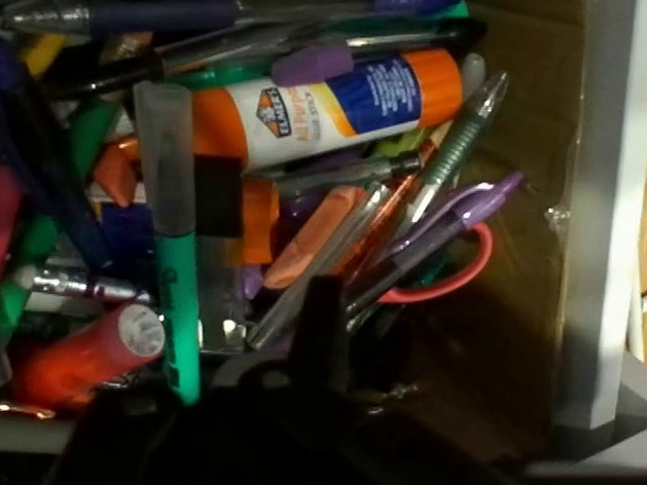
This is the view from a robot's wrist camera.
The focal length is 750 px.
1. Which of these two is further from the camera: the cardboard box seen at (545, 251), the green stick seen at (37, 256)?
cardboard box
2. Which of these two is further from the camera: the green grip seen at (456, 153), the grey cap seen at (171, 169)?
green grip
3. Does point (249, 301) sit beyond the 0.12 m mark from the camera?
yep
